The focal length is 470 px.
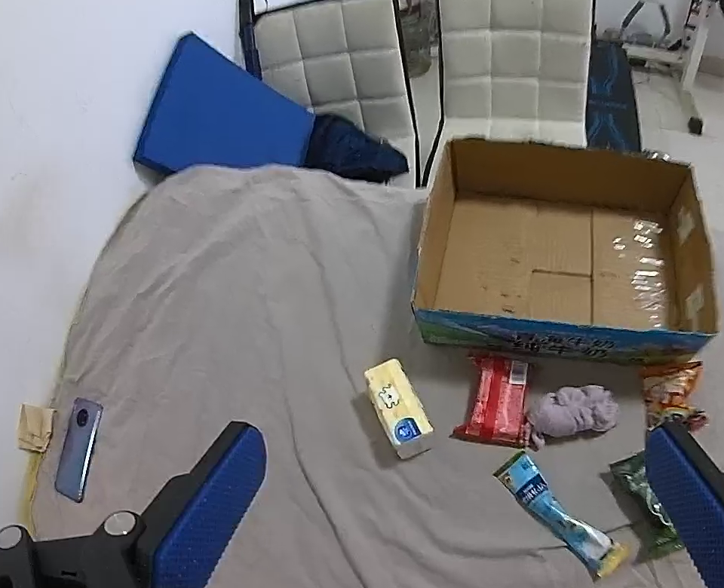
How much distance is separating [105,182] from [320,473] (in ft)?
1.97

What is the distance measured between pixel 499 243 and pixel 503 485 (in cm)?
31.0

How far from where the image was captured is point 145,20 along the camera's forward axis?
0.69m

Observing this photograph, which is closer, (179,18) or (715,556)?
(715,556)

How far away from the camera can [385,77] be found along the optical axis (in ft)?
3.42

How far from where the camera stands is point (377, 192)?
2.205ft

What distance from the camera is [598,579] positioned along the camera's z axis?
355 millimetres

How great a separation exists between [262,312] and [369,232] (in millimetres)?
181

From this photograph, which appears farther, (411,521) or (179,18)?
(179,18)

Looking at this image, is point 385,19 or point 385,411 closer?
point 385,411

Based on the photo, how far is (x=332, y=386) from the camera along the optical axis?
0.53m

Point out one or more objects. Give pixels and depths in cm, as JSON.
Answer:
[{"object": "open cardboard box", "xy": [563, 244], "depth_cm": 56.2}, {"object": "phone", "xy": [79, 448], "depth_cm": 52.8}, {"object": "red packet", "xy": [498, 399], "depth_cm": 46.2}, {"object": "orange snack bag", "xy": [672, 393], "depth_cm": 42.0}, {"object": "crumpled purple cloth", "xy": [574, 409], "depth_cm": 43.2}, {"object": "grey cloth", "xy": [239, 320], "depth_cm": 60.1}]

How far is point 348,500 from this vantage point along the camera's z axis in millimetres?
453

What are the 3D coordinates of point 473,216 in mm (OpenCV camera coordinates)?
(151, -106, 614)

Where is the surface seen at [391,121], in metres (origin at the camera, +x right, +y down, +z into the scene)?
(0.064, -0.443, 1.140)

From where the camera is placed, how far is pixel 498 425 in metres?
0.45

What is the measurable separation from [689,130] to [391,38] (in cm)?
142.2

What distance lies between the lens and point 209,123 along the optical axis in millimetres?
852
